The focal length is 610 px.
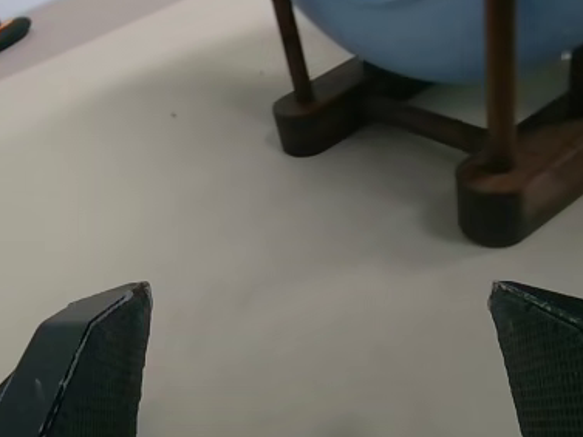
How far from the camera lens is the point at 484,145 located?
17.4 centimetres

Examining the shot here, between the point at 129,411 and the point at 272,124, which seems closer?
the point at 129,411

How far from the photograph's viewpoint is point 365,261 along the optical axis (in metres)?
0.182

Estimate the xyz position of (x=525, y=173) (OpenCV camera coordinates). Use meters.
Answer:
(0.064, -0.012, 0.172)

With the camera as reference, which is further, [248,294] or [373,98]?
[373,98]

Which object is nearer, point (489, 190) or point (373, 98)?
point (489, 190)

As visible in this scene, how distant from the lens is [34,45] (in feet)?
1.581

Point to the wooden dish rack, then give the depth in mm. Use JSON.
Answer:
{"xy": [576, 135], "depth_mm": 181}

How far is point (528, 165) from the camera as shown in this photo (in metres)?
0.174

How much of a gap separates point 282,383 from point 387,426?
2.9cm

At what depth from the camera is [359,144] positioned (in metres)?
0.242

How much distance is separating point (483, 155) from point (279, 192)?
0.256ft

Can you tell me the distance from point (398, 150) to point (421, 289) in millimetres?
77

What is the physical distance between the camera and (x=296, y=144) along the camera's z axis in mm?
242

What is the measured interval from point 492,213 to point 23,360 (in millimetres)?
135

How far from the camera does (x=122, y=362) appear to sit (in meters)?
0.084

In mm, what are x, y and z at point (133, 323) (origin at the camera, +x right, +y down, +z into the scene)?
(-24, 16, 92)

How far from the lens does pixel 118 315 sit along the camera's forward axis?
85 mm
